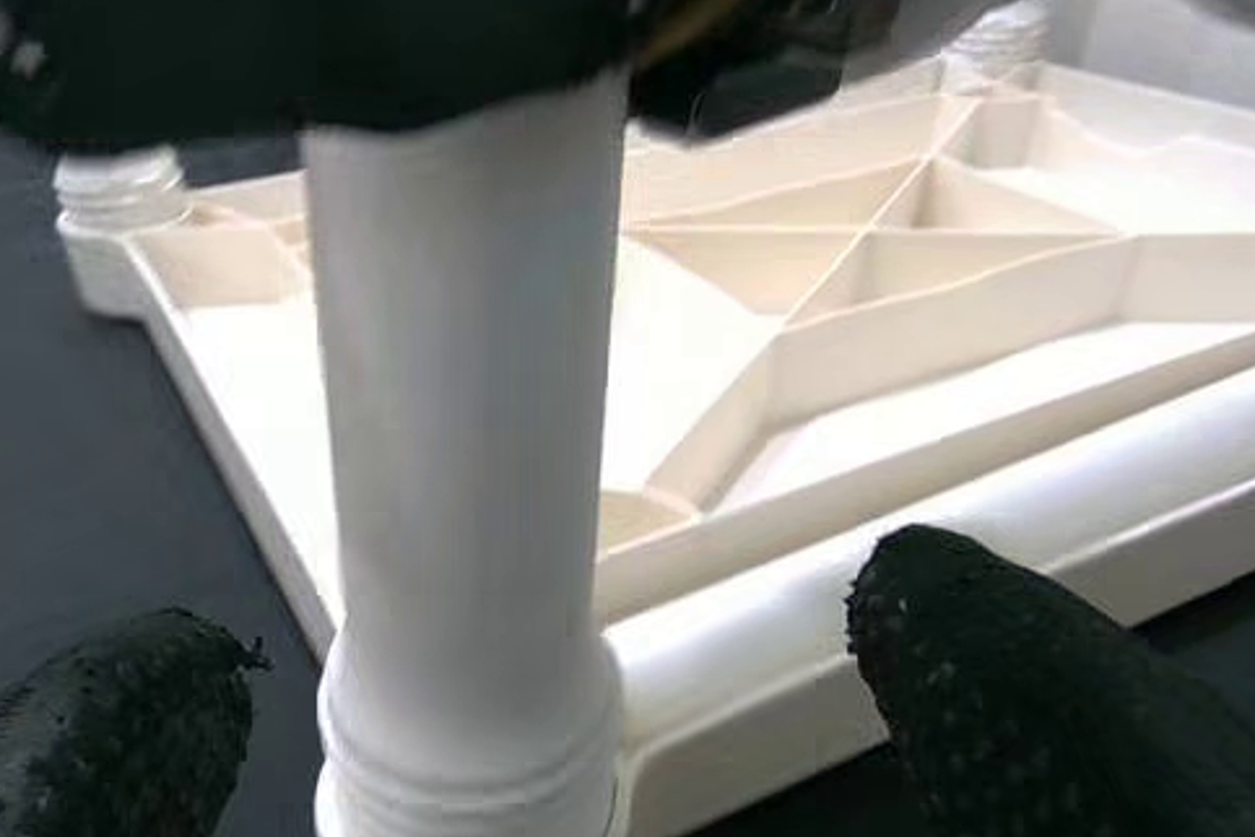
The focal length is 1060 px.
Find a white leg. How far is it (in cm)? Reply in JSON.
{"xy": [463, 235], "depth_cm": 11.2}
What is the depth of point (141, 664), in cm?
8.3
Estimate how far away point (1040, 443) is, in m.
0.244
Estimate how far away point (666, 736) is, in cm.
19.1
